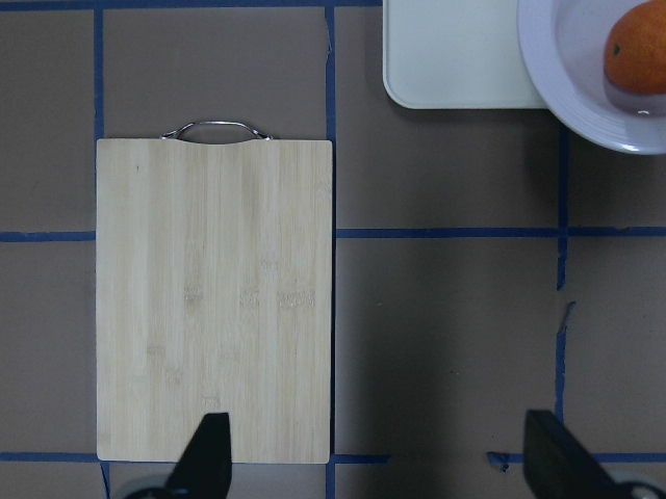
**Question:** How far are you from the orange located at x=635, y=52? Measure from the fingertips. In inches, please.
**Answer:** 16.4

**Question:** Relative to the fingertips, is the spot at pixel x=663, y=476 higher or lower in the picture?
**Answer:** lower

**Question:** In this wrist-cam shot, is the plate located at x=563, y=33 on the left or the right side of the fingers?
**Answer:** right

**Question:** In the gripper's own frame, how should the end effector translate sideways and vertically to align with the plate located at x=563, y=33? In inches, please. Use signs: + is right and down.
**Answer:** 7.9, -9.0

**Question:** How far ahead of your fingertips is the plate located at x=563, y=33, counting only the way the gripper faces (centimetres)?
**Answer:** 32.7

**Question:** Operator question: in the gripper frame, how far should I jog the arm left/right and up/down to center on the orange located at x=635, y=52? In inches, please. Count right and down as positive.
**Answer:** 9.5, -7.8

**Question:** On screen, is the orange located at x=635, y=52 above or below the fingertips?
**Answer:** above

